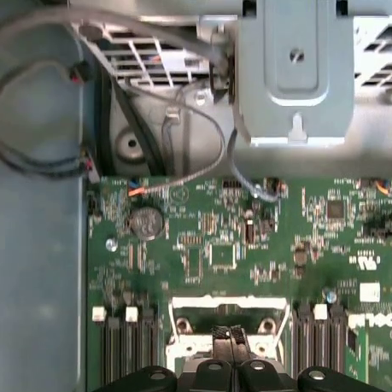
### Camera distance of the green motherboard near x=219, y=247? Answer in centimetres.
~22.0 cm

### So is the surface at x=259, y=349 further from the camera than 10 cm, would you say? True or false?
true

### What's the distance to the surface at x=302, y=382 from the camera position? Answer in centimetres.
~9.7 cm

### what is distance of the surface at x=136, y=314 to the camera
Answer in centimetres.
~20.5 cm

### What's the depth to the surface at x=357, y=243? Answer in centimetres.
~21.5 cm

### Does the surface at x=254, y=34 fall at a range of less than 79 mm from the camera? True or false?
false

